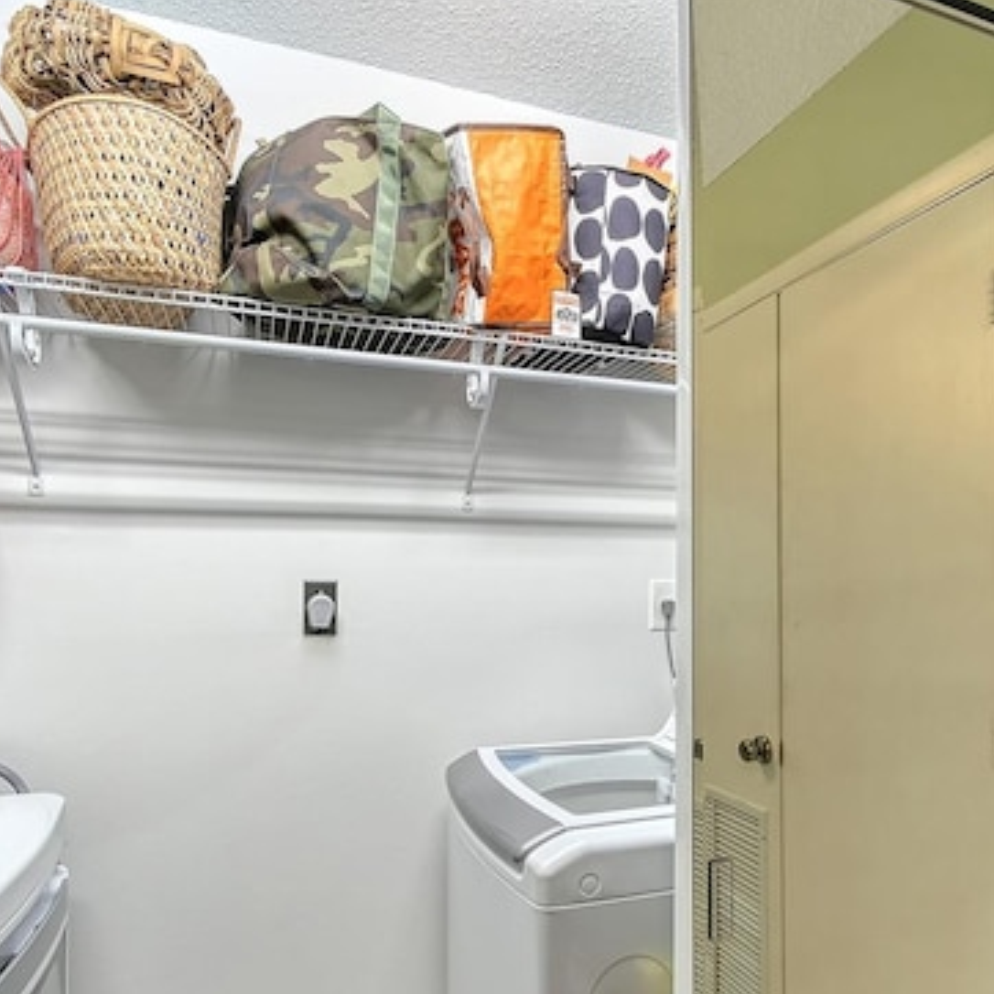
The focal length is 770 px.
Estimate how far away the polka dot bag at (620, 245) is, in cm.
153.1
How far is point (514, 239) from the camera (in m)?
1.486
